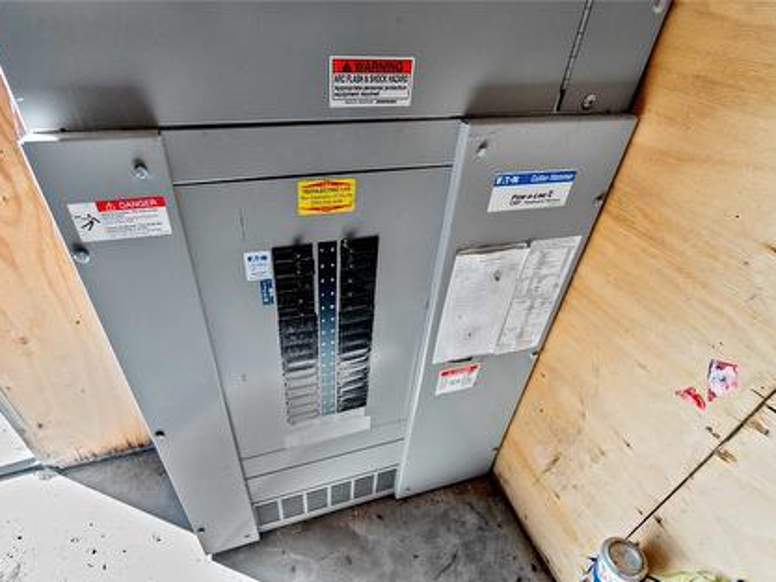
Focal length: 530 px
Length of the danger label on panel near (120, 218) (longest side)?
(1) 514 mm (2) 144 mm (3) 220 mm (4) 337 mm

2

wondering how long the vent slot on panel near (324, 499) is
(1) 391 mm (2) 218 mm (3) 703 mm (4) 1264 mm

1

Let me know the depth of the white label on panel near (536, 292).
(1) 2495 mm (2) 1144 mm (3) 240 mm (4) 524 mm

2

